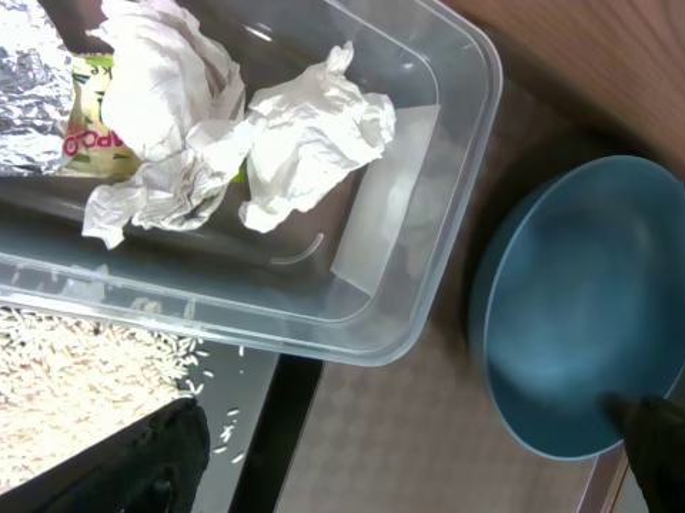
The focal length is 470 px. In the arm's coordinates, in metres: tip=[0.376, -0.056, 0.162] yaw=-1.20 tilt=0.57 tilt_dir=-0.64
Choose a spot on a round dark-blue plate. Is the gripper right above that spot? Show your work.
Round dark-blue plate: at (597, 308)
Going straight down, the gripper lands at: (291, 306)
Gap right in the picture: about 0.252 m
Gap up in the picture: about -0.048 m
Picture right, in the arm's axes = (cos(yaw), sin(yaw)) = (cos(-1.20), sin(-1.20)) = (0.362, -0.932)
Picture up, in the arm's axes = (-sin(yaw), cos(yaw)) = (0.932, 0.362)
Move = gap right * picture right + gap up * picture up = 0.252 * (0.362, -0.932) + (-0.048) * (0.932, 0.362) = (0.046, -0.252) m
Target = tip + move = (0.376, -0.056) + (0.046, -0.252) = (0.422, -0.308) m
Length of the move = sqrt(0.046^2 + (-0.252)^2) = 0.256 m
Lined up (within 0.02 m)? 0.256 >= 0.02, so no
